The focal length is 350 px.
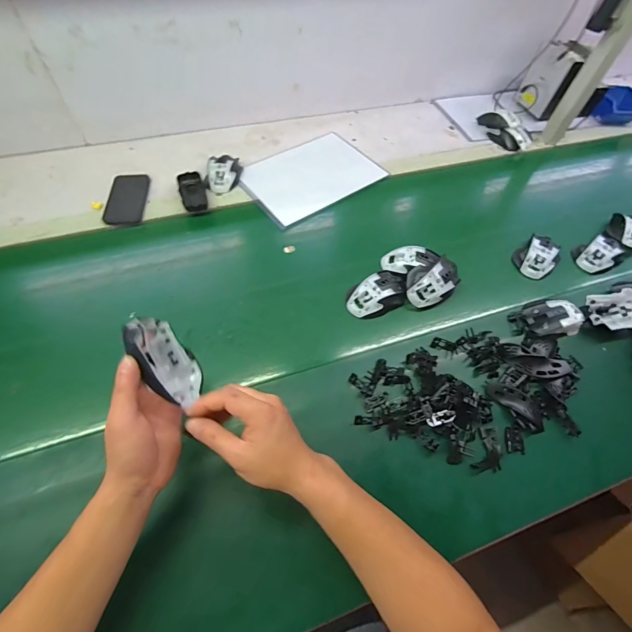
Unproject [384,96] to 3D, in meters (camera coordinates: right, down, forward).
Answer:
(0.193, -0.617, 0.972)

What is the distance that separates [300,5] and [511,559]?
1.445m

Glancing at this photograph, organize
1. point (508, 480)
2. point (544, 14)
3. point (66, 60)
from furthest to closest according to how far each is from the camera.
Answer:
point (544, 14), point (66, 60), point (508, 480)

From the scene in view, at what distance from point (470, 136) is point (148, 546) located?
1072 millimetres

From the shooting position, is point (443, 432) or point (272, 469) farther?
point (443, 432)

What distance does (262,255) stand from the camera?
704mm

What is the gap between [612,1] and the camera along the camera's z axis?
657 millimetres

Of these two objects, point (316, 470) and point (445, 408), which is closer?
point (316, 470)

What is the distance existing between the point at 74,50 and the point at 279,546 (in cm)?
91.3

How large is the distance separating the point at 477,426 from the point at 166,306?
22.34 inches

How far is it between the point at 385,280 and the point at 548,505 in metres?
0.401

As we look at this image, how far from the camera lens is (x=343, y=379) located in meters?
0.537

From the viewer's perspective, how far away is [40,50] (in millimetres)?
634

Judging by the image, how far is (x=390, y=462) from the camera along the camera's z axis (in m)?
0.498

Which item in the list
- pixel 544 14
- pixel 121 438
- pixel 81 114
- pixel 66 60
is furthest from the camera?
pixel 544 14

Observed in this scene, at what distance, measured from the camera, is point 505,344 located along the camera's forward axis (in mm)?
583

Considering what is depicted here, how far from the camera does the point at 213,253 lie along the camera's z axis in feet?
2.271

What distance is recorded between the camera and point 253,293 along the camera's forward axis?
2.302 feet

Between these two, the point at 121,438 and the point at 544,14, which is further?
the point at 544,14

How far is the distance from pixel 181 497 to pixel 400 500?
29.7cm

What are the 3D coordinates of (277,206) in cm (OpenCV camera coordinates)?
(-8.1, -23.3, 73.4)

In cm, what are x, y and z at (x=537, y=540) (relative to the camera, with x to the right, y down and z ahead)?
(56.8, 57.6, 89.0)

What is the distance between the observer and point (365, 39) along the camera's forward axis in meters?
0.854
